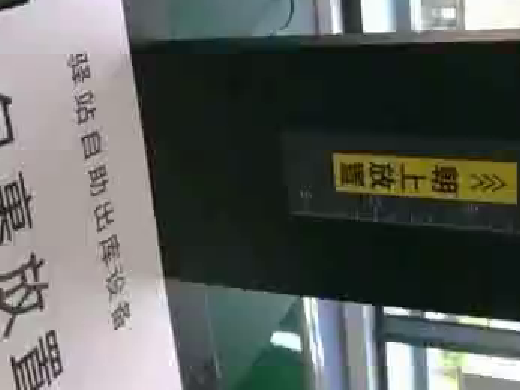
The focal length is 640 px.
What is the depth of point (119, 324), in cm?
31.6
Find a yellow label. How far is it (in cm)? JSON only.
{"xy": [421, 177], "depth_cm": 27.8}
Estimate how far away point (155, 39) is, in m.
0.339
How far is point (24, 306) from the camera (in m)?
0.257
